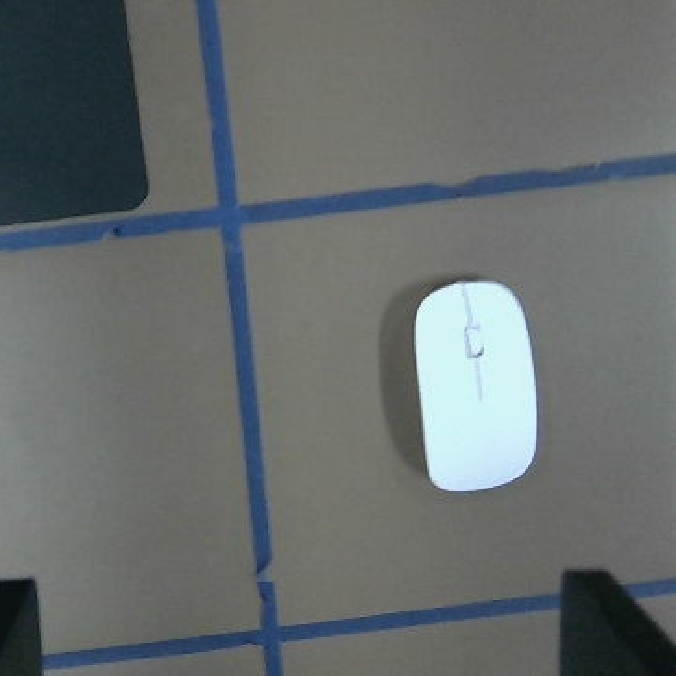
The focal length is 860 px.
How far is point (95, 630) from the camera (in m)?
0.480
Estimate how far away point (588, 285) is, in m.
0.442
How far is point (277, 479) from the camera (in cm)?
46.2
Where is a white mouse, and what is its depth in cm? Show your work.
Location: (475, 370)
Opposite edges: (466, 281), (486, 488)
Size in pixels = √((486 - 466)² + (488 - 281)²) = 208 px
Physical size ≈ 11.1 cm
Depth = focal length × physical size / size in pixels = 860 × 11.1 / 208 = 45.9 cm
